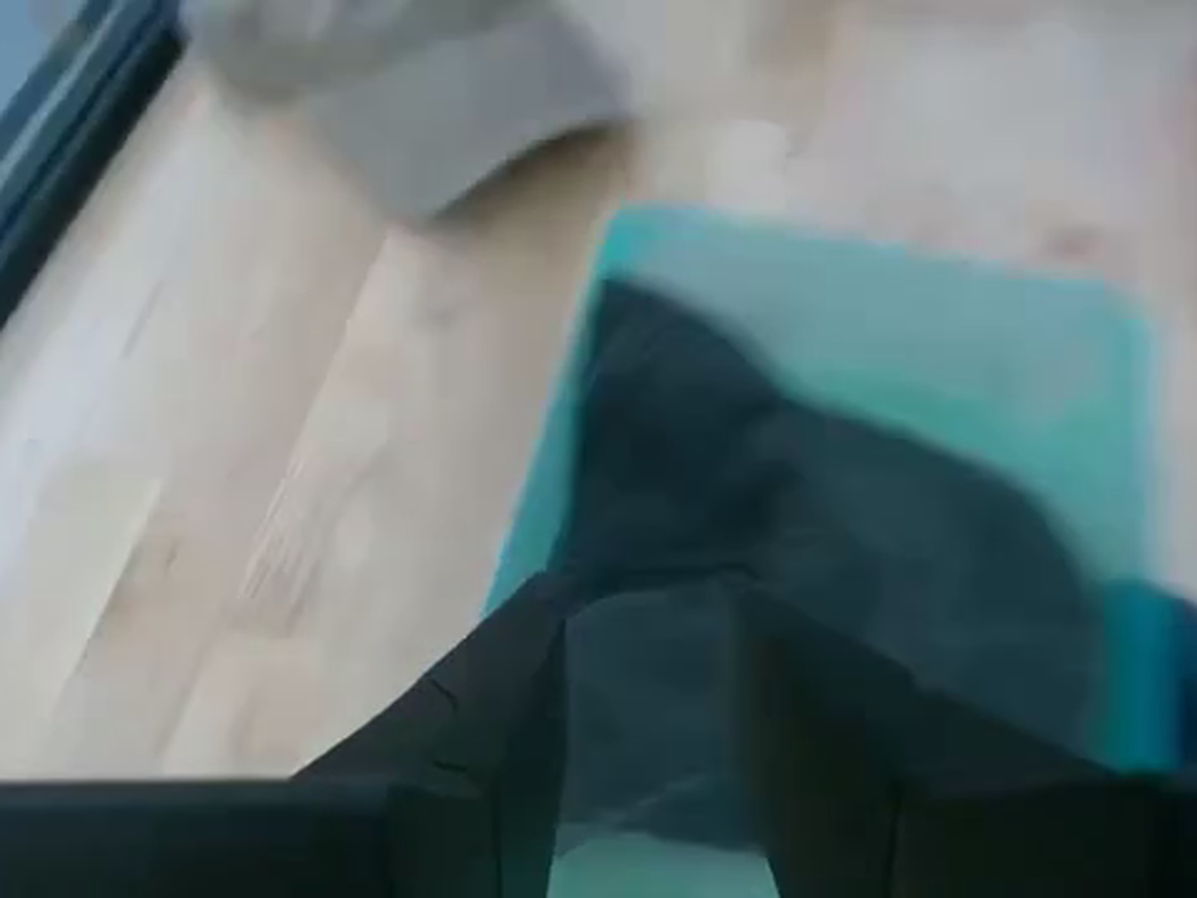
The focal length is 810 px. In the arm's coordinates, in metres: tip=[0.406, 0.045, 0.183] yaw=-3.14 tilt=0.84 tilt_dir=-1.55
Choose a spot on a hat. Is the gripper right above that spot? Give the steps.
Hat: pixel (437, 86)
Going straight down, the gripper lands at: (599, 774)
Error right in the image: about -0.067 m
Error up in the image: about 0.286 m
Image right, in the arm's axes = (cos(yaw), sin(yaw)) = (cos(-3.14), sin(-3.14)) = (-1.000, -0.002)
Image up, in the arm's axes = (-sin(yaw), cos(yaw)) = (0.002, -1.000)
Move = error right * image right + error up * image up = -0.067 * (-1.000, -0.002) + 0.286 * (0.002, -1.000) = (0.068, -0.286) m
Target = tip + move = (0.406, 0.045) + (0.068, -0.286) = (0.474, -0.241) m
Distance to move = sqrt(0.068^2 + (-0.286)^2) = 0.294 m
Lined up (within 0.02 m)? 0.294 >= 0.02, so no
